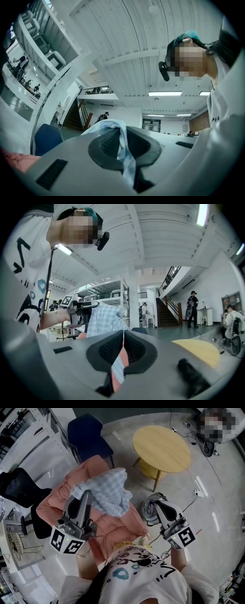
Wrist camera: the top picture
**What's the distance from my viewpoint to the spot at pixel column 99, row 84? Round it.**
801 cm.

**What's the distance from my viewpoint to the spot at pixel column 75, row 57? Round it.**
66 cm.

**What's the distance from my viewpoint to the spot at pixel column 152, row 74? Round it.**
178 cm.

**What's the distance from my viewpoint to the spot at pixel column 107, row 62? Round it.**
164 cm.

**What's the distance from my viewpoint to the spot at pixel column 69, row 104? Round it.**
230 cm.

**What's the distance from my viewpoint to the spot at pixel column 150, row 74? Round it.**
179 cm.

